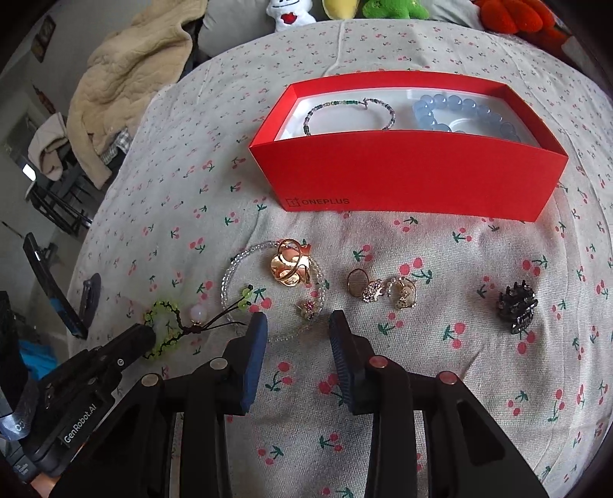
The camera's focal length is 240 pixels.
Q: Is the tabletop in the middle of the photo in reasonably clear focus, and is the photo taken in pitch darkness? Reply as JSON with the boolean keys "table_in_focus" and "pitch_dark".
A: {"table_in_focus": true, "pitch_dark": false}
Q: At what distance from the camera does point (x=277, y=400) appear (cm)?
A: The camera sees point (x=277, y=400) at a depth of 10.4 cm.
Q: Which one is less deep in the scene, the red box at (x=405, y=176) or point (x=263, y=232)?
A: Between the red box at (x=405, y=176) and point (x=263, y=232), the one closer to the camera is the red box at (x=405, y=176).
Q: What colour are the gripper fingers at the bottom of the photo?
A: Black
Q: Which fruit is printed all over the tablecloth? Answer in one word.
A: Cherries
Q: How far is the red box at (x=405, y=176) away from point (x=347, y=118) (cm)?
A: In the real scene, the red box at (x=405, y=176) and point (x=347, y=118) are separated by 6.2 cm, point to point.
